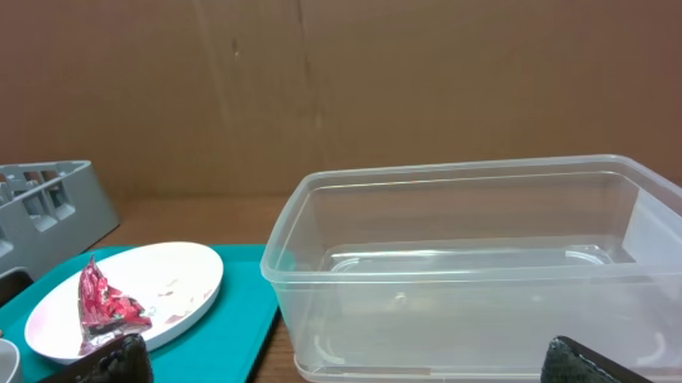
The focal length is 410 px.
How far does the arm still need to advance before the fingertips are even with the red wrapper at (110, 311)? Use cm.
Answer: Around 23.7 centimeters
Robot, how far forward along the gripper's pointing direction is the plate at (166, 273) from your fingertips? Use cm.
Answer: Around 32.1 centimeters
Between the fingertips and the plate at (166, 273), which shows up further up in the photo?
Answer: The plate at (166, 273)
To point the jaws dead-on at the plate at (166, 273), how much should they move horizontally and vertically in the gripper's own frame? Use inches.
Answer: Left by 8.1 inches, then down by 7.6 inches
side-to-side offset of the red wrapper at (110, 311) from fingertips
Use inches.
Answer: Left by 8.8 inches
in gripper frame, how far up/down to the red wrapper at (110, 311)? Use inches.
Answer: Down by 7.1 inches
